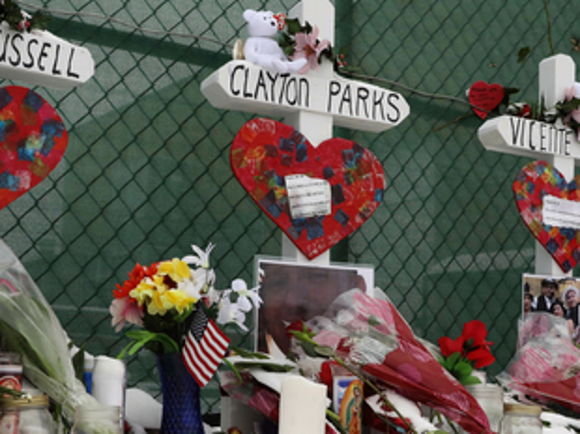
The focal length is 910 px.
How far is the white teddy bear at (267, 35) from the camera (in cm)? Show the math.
Endpoints: (243, 53), (304, 54)
True size: about 13.8 cm
Apparent size = sqrt((304 - 243)^2 + (54 - 53)^2) = 61 px
Distance = focal length * true size / apparent size = 910 * 13.8 / 61 = 205.9 cm
